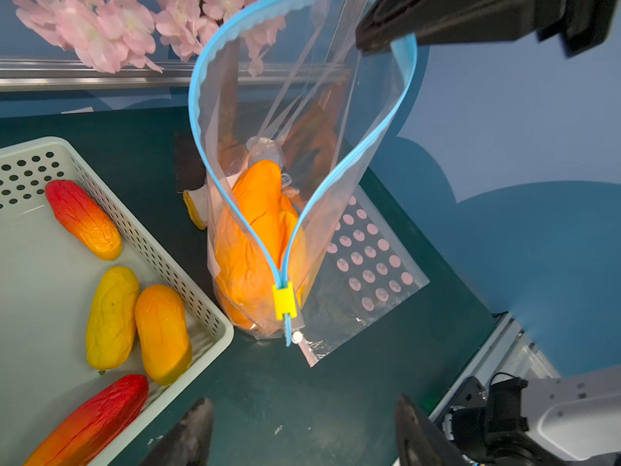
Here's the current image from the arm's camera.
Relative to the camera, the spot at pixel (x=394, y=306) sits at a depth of 19 in.
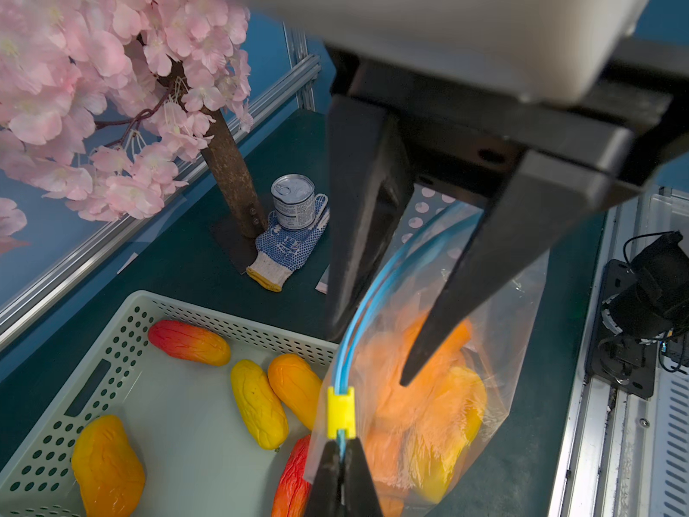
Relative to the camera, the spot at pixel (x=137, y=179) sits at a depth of 9 in.
